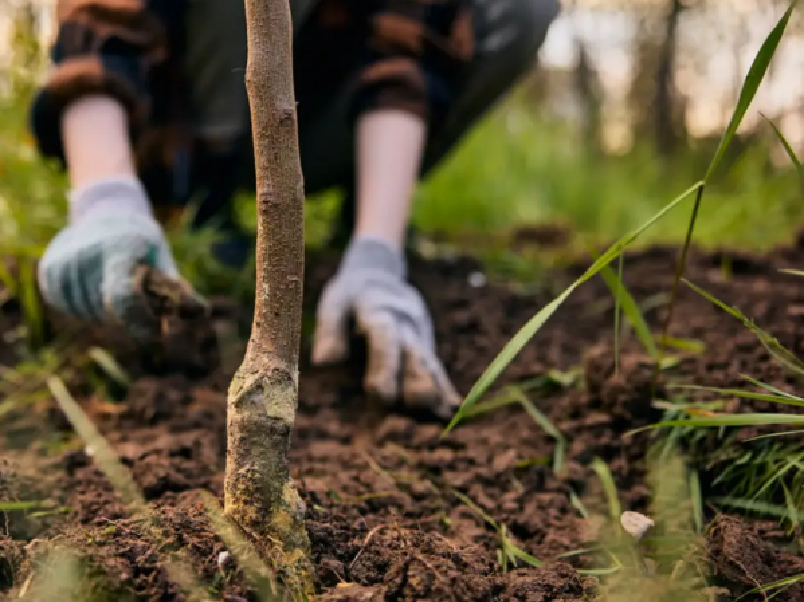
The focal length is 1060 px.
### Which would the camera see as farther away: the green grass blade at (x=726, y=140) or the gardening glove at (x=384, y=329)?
The gardening glove

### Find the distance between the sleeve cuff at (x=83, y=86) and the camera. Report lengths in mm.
Roughly 986 mm

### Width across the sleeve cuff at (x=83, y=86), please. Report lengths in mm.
Roughly 116 mm

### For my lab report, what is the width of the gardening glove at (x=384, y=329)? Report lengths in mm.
Roughly 111 mm

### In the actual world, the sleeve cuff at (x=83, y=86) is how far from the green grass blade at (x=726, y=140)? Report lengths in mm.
Roughly 568 mm

